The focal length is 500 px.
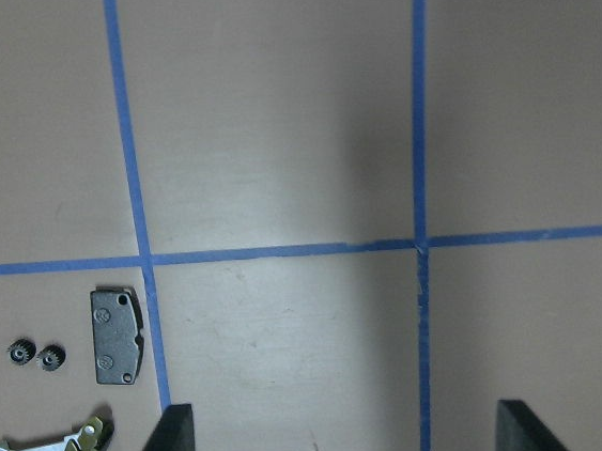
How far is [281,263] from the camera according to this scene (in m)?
0.43

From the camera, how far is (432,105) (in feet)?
1.31

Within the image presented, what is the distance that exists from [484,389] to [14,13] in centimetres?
51.0

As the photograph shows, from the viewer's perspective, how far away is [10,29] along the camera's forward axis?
15.81 inches

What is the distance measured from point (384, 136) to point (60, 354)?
0.35 metres

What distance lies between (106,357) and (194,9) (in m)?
0.31

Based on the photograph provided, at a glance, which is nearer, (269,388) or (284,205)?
(284,205)

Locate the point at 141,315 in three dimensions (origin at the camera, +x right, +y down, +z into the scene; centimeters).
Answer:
(-14.3, 8.1, 44.5)

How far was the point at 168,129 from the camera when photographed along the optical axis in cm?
41.2

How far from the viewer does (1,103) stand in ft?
1.36

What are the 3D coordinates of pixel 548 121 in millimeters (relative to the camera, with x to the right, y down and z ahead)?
(198, -83, 397)

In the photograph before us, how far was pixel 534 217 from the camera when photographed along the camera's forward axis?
41.3 cm

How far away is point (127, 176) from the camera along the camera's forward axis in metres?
0.42

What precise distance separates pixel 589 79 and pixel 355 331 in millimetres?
280

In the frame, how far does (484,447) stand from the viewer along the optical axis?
0.46 meters

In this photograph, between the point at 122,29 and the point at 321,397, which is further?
the point at 321,397

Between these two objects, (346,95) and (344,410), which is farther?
(344,410)

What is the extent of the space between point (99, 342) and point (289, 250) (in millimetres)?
189

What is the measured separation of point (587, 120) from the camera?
1.298 feet

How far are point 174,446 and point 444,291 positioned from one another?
0.34m

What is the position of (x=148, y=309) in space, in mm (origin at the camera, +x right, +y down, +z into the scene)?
(-137, 75, 444)
